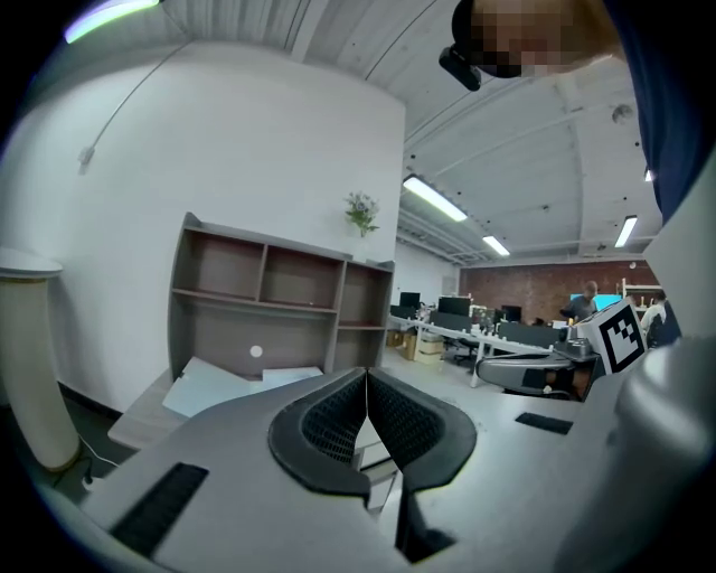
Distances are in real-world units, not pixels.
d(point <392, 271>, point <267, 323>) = 0.61 meters
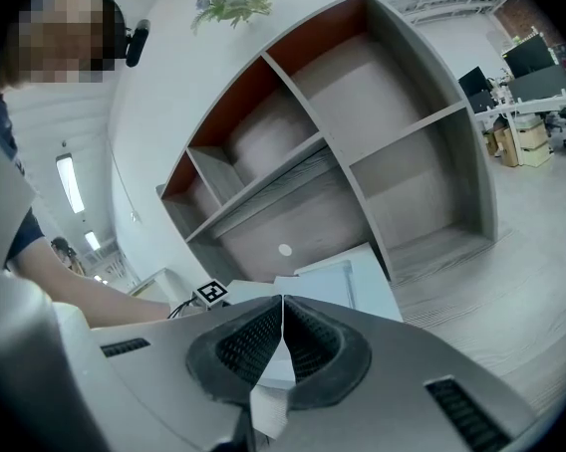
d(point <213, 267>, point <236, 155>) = 0.46 meters
